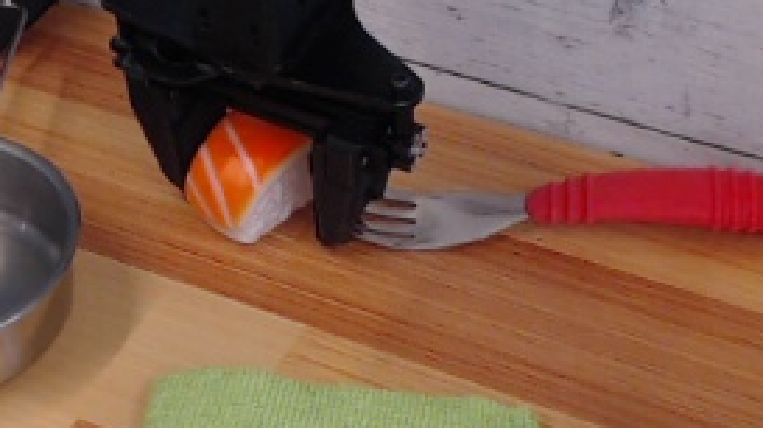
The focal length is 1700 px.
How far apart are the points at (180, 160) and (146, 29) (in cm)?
4.6
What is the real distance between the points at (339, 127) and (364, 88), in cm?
1.6
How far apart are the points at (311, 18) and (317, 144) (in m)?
0.035
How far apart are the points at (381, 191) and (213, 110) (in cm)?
6.1
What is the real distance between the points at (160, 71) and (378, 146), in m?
0.070
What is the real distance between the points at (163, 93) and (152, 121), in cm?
1.2
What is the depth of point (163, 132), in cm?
50.9
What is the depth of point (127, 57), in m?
0.495
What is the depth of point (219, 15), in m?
0.457
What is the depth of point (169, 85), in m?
0.496
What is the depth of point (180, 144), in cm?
52.0
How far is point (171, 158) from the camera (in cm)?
51.9
